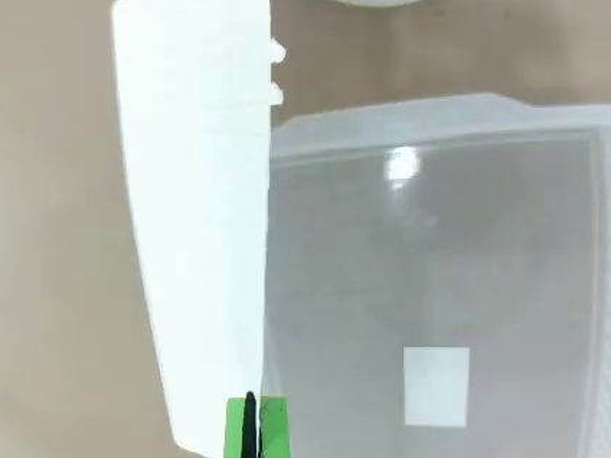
<question>Is the gap between the camera and point (546, 144) smaller than 300 millimeters?</question>
<answer>yep</answer>
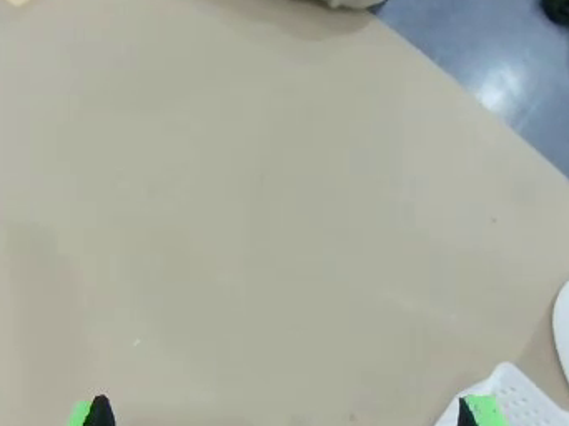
<question>Is the gap between the camera and point (29, 25) smaller than 380 millimeters?</question>
<answer>nope</answer>
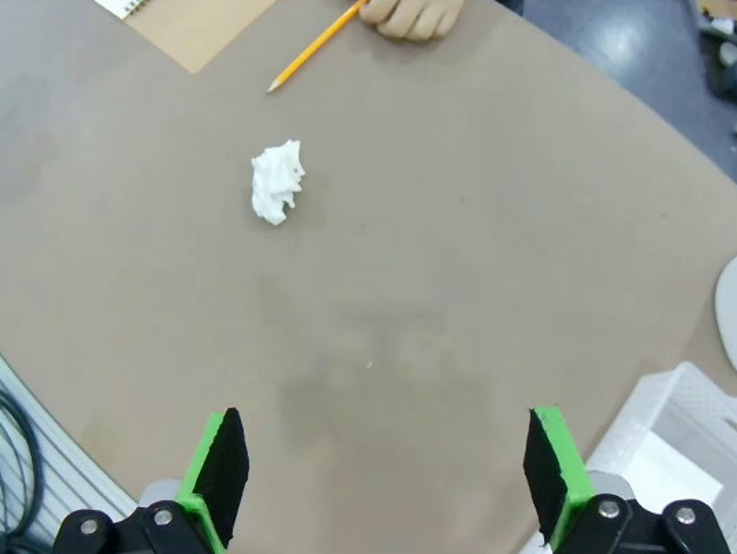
<question>Is the gap between the camera and point (400, 148) smaller than 300 millimeters?</question>
<answer>nope</answer>
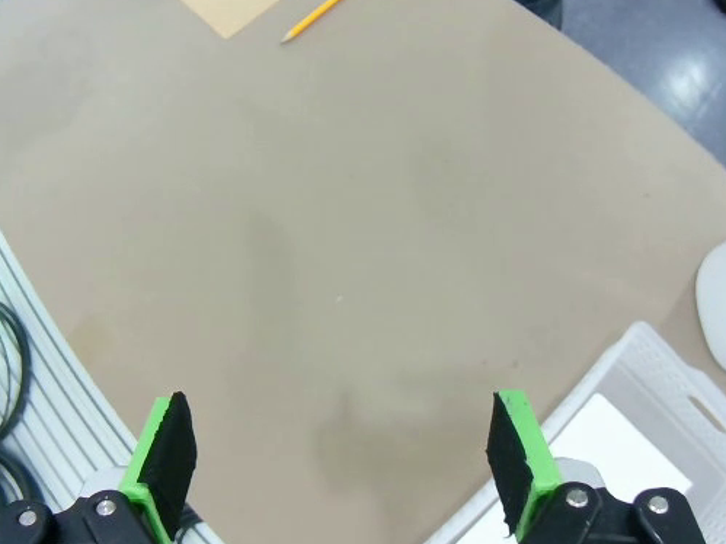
<question>Is the gap between the camera and point (335, 339) smaller than 1000 millimeters?</question>
<answer>yep</answer>
